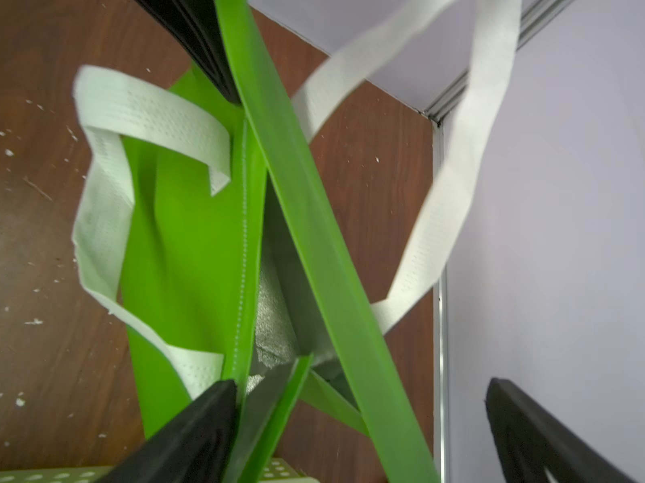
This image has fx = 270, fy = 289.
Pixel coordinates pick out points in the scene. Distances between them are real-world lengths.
the spot at (575, 283) ↔ the spot at (416, 176) distance: 33.8 centimeters
the spot at (193, 410) ↔ the spot at (414, 88) distance: 64.5 centimeters
the spot at (597, 215) ↔ the spot at (633, 219) distance: 3.2 centimeters
